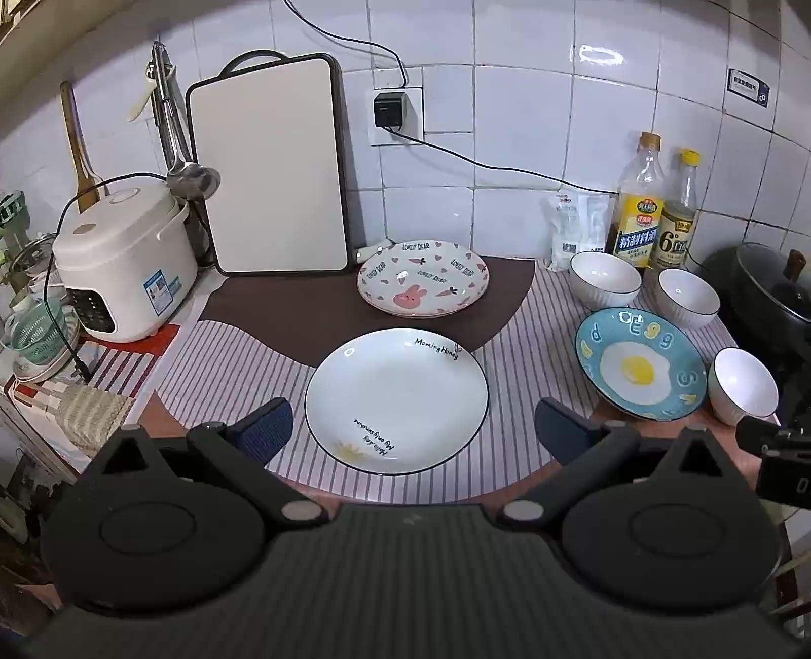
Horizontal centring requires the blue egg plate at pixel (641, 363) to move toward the left.
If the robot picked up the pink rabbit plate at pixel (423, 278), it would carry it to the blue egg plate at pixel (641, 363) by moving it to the right in the frame.
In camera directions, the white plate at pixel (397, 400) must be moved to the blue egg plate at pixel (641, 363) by 32 cm to the right, 3 cm up and 1 cm forward.
